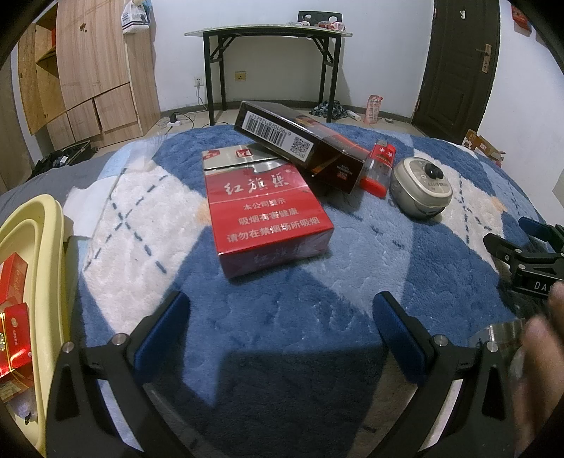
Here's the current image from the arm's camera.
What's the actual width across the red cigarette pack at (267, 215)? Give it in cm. 5.6cm.
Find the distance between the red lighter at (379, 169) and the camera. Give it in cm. 15.9cm.
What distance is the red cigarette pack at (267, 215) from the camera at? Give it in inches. 4.2in.
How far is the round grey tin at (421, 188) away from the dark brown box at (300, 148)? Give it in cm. 8.7cm.
